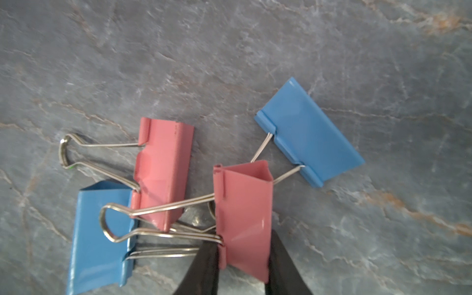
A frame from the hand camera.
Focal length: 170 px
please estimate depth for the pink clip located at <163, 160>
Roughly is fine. Its depth is about 8 cm.
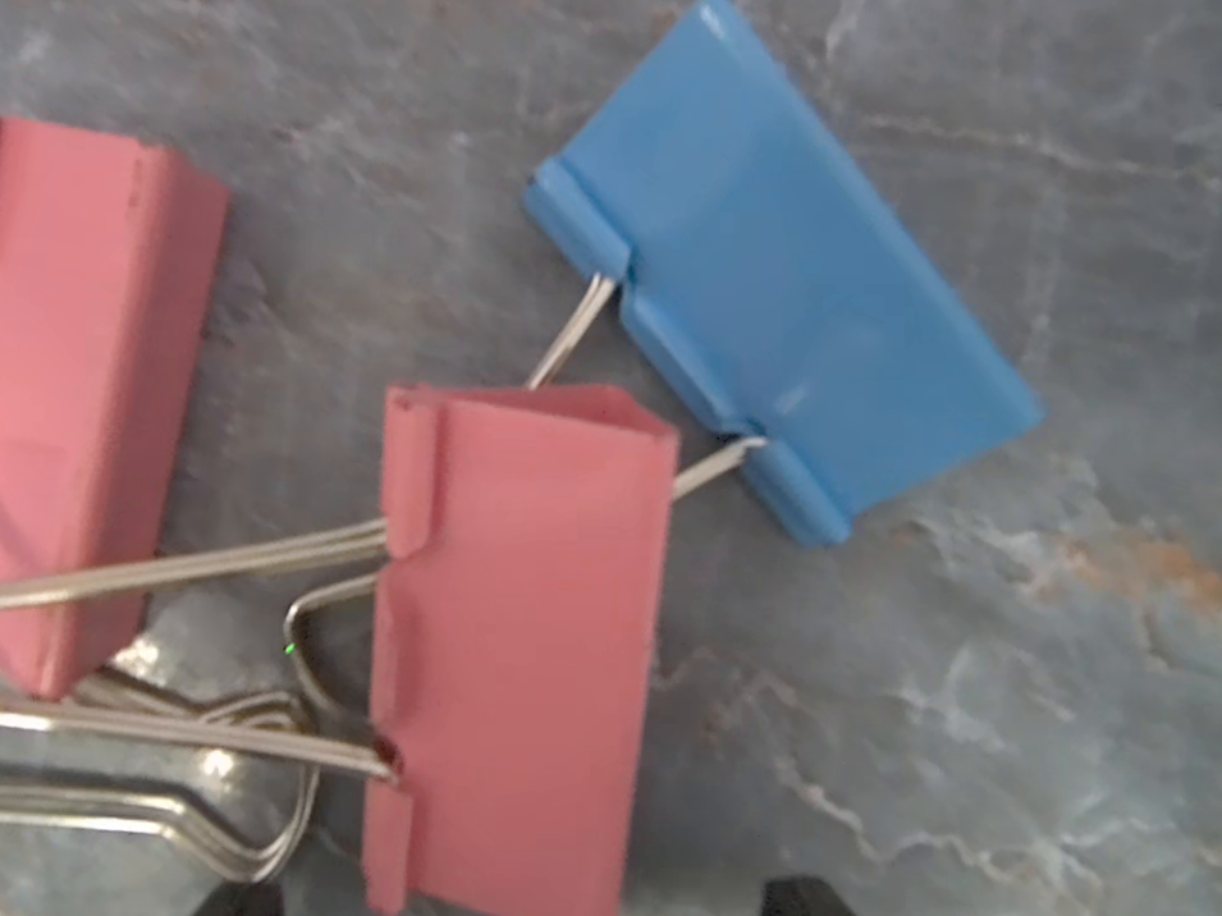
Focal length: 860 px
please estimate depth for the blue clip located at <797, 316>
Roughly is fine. Its depth is about 9 cm.
